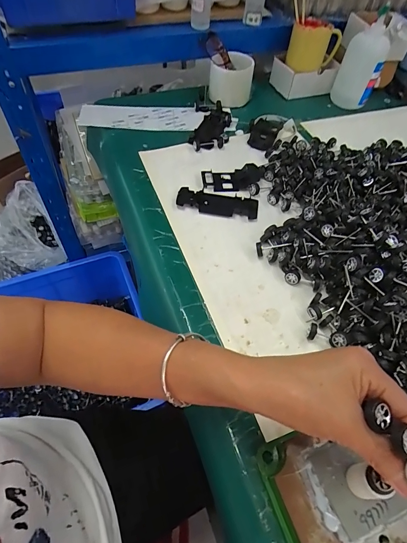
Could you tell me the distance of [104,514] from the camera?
35.8 cm

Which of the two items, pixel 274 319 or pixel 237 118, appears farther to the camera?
pixel 237 118

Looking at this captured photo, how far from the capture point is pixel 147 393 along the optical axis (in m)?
0.288

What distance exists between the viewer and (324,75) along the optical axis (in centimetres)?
70.3

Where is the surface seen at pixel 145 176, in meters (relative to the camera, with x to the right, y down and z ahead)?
(-0.095, -0.155, 0.536)

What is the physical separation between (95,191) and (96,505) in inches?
27.76

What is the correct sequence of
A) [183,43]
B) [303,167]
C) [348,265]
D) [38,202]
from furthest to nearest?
[38,202] → [183,43] → [303,167] → [348,265]

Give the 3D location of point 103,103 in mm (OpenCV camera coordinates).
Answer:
(-202, -338, 658)

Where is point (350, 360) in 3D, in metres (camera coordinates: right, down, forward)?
(0.105, 0.064, 0.233)

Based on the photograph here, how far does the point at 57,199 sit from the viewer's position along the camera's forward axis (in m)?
0.801

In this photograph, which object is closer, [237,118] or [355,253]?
[355,253]

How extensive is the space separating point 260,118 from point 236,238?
1.030 feet

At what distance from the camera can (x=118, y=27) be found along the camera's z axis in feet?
1.988

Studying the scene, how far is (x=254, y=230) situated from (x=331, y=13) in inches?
24.06

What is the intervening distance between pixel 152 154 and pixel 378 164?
38.2 cm

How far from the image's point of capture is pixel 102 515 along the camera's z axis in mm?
353

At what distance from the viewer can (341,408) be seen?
0.217 metres

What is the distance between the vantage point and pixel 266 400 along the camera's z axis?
230mm

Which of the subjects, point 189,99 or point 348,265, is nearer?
point 348,265

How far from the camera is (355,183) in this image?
1.687ft

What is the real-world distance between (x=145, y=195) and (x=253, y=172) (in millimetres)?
185

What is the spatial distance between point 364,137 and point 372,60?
5.84 inches

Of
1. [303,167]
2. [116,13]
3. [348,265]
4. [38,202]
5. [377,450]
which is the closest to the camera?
[377,450]
